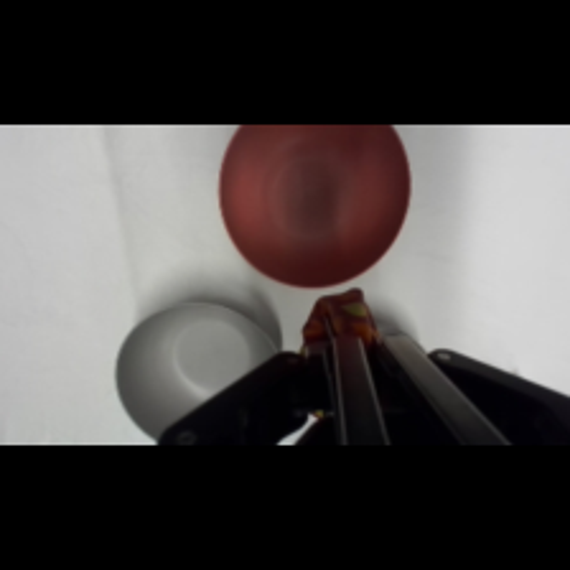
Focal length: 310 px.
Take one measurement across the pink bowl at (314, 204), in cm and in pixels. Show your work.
Real size ~ 17.8 cm
Opposite edges: (220, 206), (408, 206)
Apparent size = 408 - 220 = 188 px
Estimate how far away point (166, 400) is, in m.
0.365
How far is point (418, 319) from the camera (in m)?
0.375
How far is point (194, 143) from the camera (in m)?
0.326
